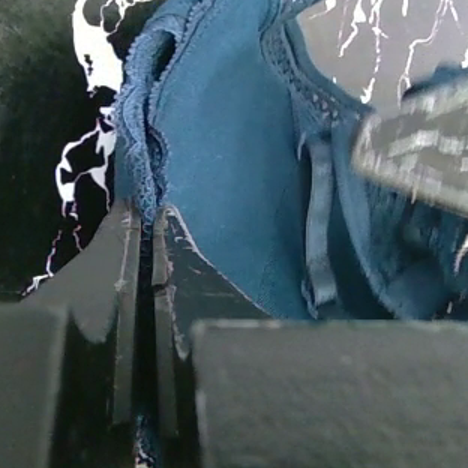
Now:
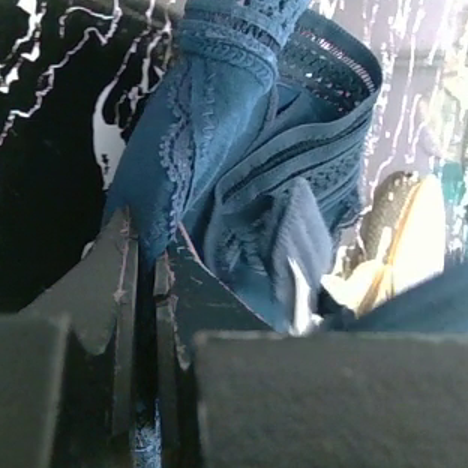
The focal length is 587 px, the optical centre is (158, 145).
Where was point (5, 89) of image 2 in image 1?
out of view
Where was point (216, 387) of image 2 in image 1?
on the gripper
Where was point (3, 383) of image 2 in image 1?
on the gripper
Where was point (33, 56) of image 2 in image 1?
out of view
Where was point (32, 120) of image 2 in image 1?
out of view
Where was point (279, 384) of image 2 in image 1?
on the gripper
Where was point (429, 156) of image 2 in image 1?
out of view
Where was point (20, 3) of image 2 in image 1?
out of view
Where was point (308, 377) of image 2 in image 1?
on the gripper
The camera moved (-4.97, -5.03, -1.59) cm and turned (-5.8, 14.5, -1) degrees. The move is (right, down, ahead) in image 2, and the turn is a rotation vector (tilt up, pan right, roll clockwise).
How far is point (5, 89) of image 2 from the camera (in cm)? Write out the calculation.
In image 1: out of view, so can't triangulate
Depth by eye ≈ 15.4 cm
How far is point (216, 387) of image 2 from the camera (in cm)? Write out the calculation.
In image 1: it moves with the camera, so can't triangulate
Depth by eye ≈ 3.3 cm
